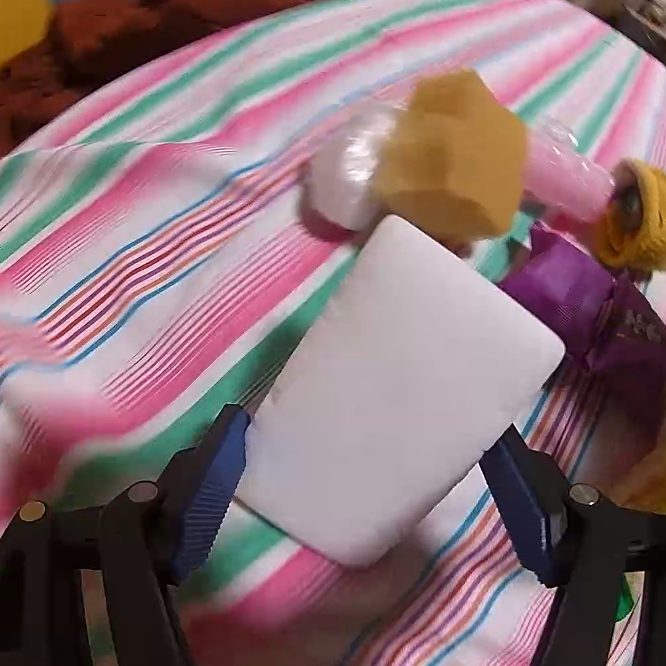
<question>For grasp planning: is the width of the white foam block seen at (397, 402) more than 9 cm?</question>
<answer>no</answer>
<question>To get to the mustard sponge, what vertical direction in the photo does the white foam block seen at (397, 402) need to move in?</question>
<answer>up</answer>
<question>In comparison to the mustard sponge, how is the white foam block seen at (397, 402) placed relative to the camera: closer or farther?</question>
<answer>closer</answer>
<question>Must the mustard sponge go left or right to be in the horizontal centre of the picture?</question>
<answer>left</answer>
